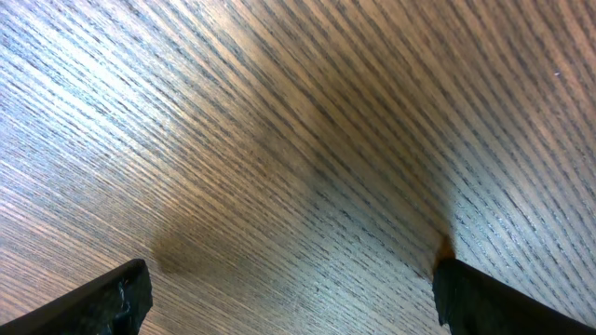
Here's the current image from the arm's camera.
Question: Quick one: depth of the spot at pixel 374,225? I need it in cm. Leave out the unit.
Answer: 9.2

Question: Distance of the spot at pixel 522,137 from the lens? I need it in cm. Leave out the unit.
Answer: 7.7

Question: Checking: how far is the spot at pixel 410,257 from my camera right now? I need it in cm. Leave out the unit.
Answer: 9.7

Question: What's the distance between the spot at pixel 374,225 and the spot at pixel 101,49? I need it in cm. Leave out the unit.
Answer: 8.6

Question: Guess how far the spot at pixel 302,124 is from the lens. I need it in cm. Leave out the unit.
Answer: 7.8

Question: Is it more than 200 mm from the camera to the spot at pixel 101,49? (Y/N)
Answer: N

